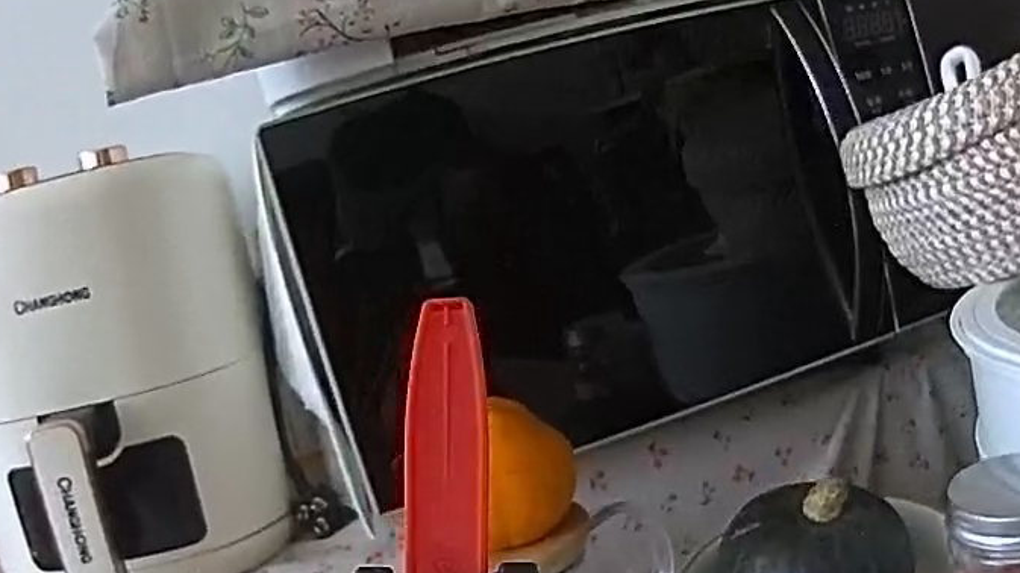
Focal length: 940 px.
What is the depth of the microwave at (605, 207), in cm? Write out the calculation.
Real span ~ 26.1 cm
Edges: (544, 16), (673, 416)
Span in the image = sqrt((673 - 544)**2 + (416 - 16)**2) = 420 px
Depth = focal length * real span / span in the image = 940 * 26.1 / 420 = 58.4 cm
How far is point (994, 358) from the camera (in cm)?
35.1
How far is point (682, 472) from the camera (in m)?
0.620
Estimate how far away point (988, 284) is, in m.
0.436
